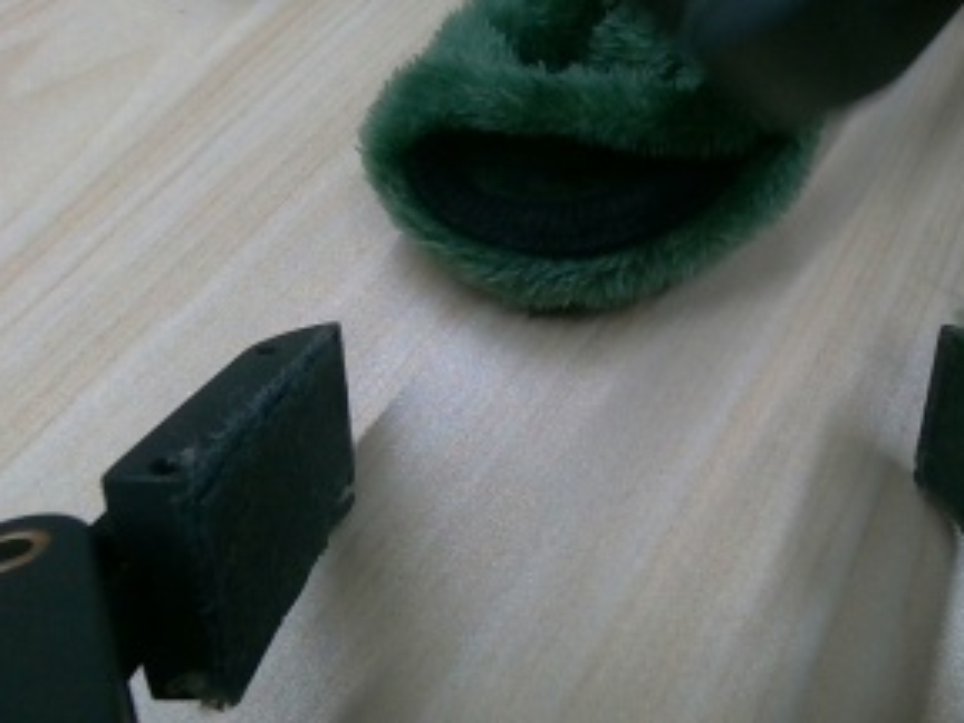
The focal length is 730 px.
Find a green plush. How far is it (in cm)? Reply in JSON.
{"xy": [570, 169], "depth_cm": 10.7}
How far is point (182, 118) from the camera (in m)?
0.134
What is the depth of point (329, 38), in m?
0.144
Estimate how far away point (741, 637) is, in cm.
9.3
